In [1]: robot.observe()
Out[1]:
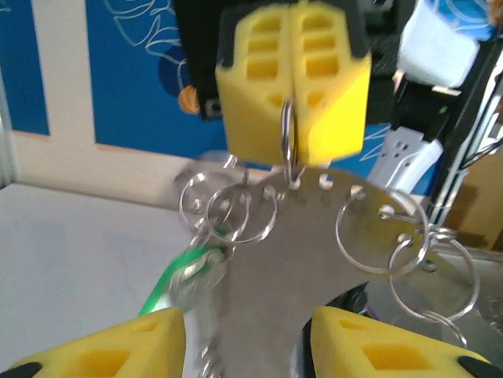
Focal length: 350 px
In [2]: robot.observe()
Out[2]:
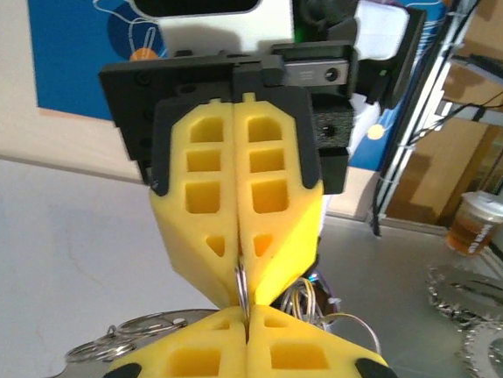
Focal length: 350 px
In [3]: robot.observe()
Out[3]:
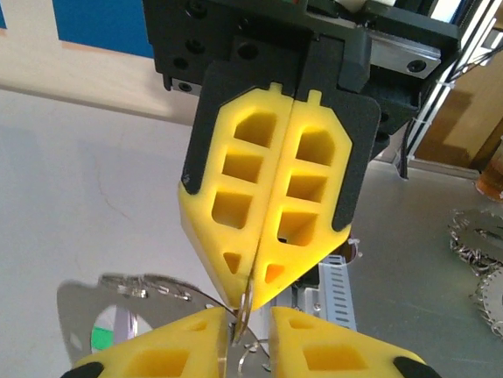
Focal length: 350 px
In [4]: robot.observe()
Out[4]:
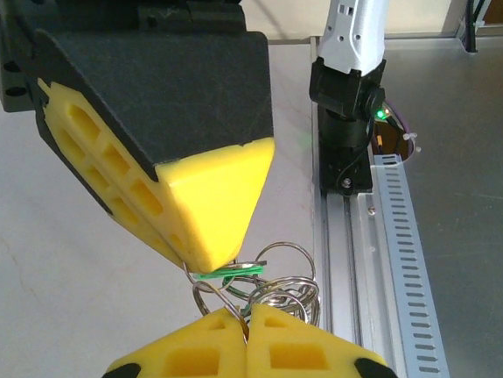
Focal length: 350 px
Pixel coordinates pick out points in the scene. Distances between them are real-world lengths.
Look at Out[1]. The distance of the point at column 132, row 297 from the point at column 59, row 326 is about 11.1 centimeters.
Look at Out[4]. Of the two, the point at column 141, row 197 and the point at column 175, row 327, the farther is the point at column 175, row 327.
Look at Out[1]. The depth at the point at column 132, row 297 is 55.6 centimeters.
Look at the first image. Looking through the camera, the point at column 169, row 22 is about 67.2 centimeters away.
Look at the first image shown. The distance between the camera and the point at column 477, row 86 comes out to 40.8 centimeters.
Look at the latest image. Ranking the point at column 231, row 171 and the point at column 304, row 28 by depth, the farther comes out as the point at column 304, row 28.
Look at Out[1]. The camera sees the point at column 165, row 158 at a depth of 79.2 centimeters.
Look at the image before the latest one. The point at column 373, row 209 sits 66.3 centimeters from the camera.
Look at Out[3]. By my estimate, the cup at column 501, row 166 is 73.3 centimeters from the camera.
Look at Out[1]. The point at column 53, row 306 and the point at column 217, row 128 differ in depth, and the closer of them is the point at column 53, row 306.
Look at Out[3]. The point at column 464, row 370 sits 43.8 centimeters from the camera.
